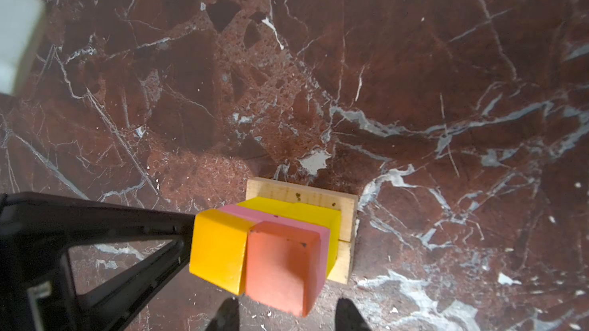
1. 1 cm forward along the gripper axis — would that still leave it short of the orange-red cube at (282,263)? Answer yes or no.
Yes.
